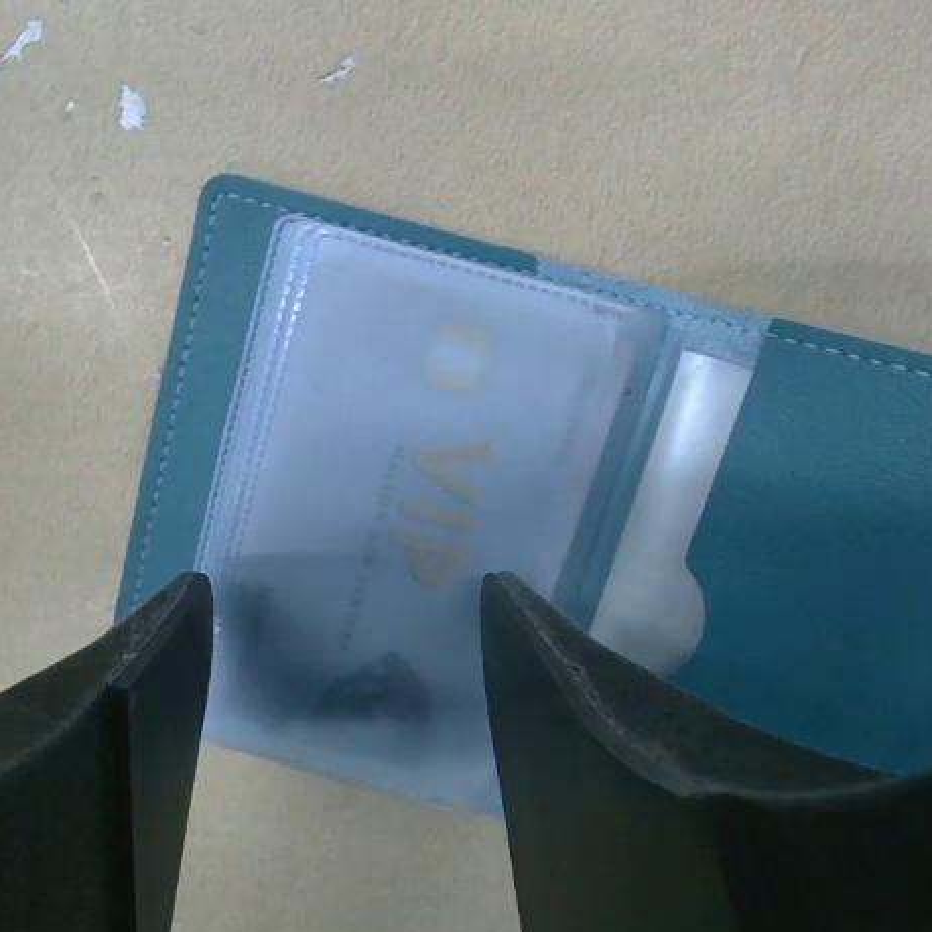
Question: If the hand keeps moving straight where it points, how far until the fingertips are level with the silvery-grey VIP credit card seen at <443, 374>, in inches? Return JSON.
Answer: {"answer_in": 1.2}

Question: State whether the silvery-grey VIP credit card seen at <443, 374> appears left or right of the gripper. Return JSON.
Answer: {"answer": "right"}

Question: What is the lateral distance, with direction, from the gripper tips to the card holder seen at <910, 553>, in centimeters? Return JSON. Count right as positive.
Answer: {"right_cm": 10.0}

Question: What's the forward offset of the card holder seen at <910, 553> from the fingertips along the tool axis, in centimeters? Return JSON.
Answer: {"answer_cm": 0.8}

